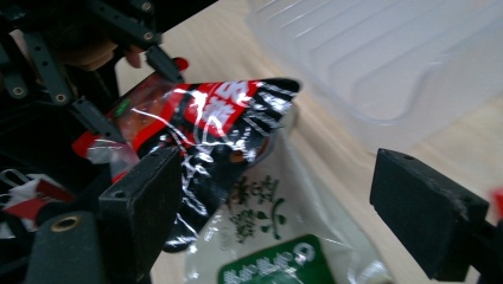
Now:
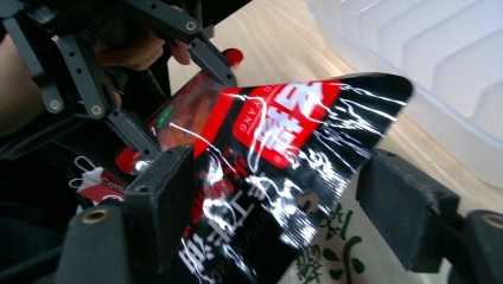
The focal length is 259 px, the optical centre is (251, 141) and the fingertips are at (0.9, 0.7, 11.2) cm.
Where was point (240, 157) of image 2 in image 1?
[190, 132]
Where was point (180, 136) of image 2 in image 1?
[139, 121]
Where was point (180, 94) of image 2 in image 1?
[136, 89]
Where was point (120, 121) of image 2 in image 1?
[84, 108]
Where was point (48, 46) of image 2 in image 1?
[8, 40]
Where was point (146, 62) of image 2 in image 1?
[96, 63]
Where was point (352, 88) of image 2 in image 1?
[265, 85]
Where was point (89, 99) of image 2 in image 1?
[54, 89]
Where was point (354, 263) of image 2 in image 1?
[278, 218]
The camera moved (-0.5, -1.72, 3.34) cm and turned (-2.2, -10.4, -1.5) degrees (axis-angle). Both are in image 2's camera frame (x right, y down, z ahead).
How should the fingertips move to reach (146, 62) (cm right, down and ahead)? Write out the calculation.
In image 1: (96, 63)
Lens distortion: small, but the point shifts too little to triangulate reliably
Depth ≈ 21.8 cm
Right of the camera ≈ -8.9 cm
Down from the camera ≈ -6.8 cm
From the fingertips = (right, down, depth) − fingertips = (-8.9, -6.8, 21.8) − (0.9, 0.7, 11.2) = (-9.8, -7.5, 10.6) cm
Would the fingertips close on that exact spot? no
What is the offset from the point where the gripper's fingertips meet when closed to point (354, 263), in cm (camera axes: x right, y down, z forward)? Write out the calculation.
In image 1: (278, 218)
Lens distortion: small
Without the rotation = (278, 218) rotated by (2.2, 10.4, 1.5) degrees = (324, 211)
Parallax in y = 211 − 263 = -52 px
Pixels from centre = 211 − 141 = 70 px
Depth = (focal length × move down − pixels from centre × move ahead) / parallax = (259 × (-1.72) − 70 × 3.34) / (-52) = (-445.48 − 233.8) / (-52) = -679.28 / (-52) = 13.1 cm
Right of the camera = (x − centre x) × depth / focal length = (354 − 251) × 13.1 / 259 = 5.2 cm
Down from the camera = (y − centre y) × depth / focal length = (263 − 141) × 13.1 / 259 = 6.2 cm
From the fingertips = (right, down, depth) − fingertips = (5.2, 6.2, 13.1) − (0.9, 0.7, 11.2) = (4.3, 5.5, 1.9) cm
Would the fingertips close on that exact spot? no
